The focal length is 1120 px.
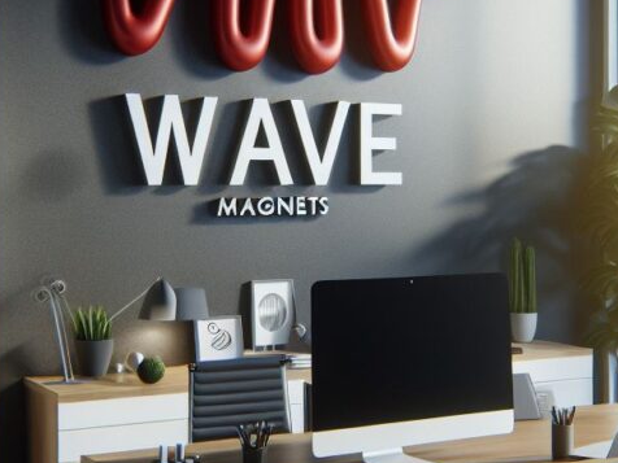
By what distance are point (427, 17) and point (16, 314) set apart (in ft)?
9.06

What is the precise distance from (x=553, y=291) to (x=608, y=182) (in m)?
0.76

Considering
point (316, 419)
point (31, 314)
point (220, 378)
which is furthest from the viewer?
point (31, 314)

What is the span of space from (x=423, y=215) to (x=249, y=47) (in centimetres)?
143

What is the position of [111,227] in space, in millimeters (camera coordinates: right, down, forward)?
(-931, -18, 5294)

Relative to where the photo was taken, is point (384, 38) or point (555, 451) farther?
point (384, 38)

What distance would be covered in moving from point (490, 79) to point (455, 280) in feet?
10.7

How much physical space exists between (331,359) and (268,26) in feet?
8.92

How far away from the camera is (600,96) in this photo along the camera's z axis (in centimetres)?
668

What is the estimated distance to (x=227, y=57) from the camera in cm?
545

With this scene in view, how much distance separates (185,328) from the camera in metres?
5.51

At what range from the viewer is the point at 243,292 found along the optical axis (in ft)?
18.5

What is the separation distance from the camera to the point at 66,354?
503cm

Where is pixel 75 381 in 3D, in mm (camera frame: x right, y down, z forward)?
(-1015, 656, 4900)

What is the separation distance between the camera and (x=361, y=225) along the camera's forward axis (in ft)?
19.6

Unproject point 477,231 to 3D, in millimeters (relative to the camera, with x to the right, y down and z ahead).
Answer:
(955, 0, 6374)

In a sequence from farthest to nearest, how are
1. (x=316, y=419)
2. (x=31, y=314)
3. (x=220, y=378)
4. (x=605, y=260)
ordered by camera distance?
(x=605, y=260)
(x=31, y=314)
(x=220, y=378)
(x=316, y=419)

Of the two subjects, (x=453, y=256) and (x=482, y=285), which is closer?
(x=482, y=285)

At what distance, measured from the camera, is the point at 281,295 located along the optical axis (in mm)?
5695

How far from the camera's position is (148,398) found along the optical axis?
474cm

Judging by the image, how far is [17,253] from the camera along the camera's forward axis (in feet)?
16.6

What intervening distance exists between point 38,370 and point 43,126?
3.64 ft
